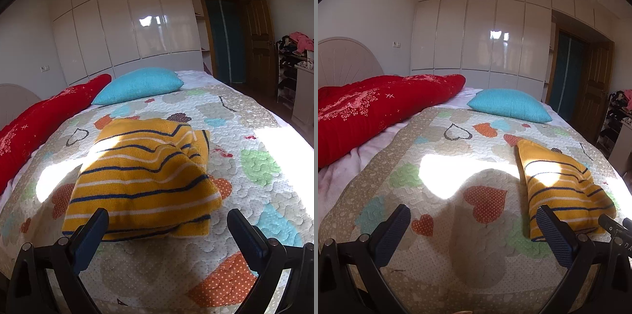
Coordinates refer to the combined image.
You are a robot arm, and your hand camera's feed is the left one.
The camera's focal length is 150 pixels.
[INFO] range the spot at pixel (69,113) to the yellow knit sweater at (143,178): 81.0 cm.
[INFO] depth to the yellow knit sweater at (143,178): 18.4 cm.
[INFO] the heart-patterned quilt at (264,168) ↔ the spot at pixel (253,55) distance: 306.3 cm.
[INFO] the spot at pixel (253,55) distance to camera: 191.6 cm.
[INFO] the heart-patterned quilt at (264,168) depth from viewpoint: 20.8 cm.
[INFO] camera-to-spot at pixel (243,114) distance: 36.4 cm.
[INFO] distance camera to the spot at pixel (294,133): 25.5 cm.
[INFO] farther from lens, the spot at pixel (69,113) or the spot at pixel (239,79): The spot at pixel (239,79).
